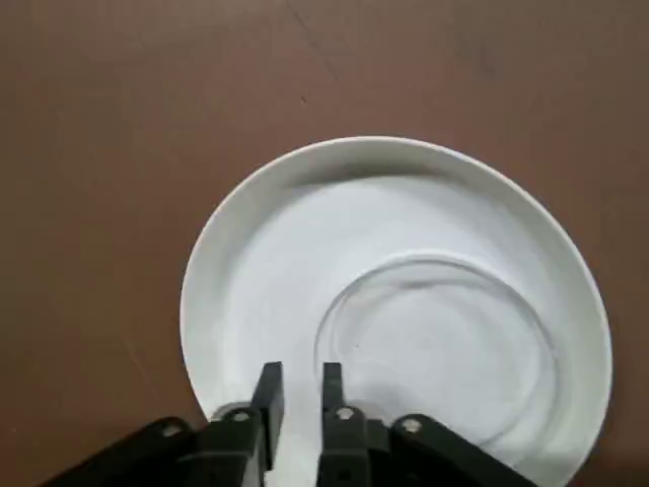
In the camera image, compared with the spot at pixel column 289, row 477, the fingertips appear higher.
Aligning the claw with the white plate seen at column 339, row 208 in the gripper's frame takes 15 millimeters to the right and 68 millimeters up.
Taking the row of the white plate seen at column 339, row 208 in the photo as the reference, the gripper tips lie below it.
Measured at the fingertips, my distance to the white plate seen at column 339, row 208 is 77 millimeters.
